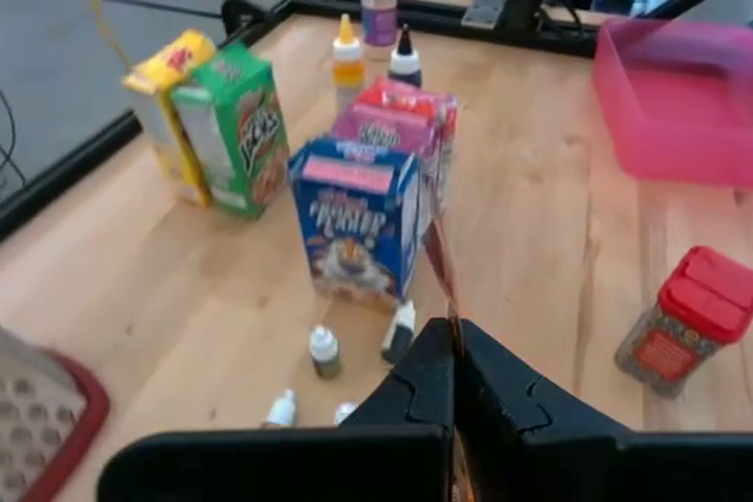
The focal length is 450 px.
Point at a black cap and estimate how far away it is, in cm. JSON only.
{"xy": [405, 48], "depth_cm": 42.2}
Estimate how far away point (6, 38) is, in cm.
256.9
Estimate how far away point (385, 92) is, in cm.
32.6
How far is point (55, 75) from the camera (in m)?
2.328
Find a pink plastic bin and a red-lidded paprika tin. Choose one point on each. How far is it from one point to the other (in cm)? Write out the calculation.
Pink plastic bin: at (699, 95), depth ≈ 56.7 cm
Red-lidded paprika tin: at (711, 294), depth ≈ 26.0 cm
Offset across the image ≈ 29.8 cm
Depth offset = 56.7 - 26.0 = 30.7 cm
Total distance = √(offset across the image² + depth offset²) = √(29.8² + 30.7²) = 42.8 cm
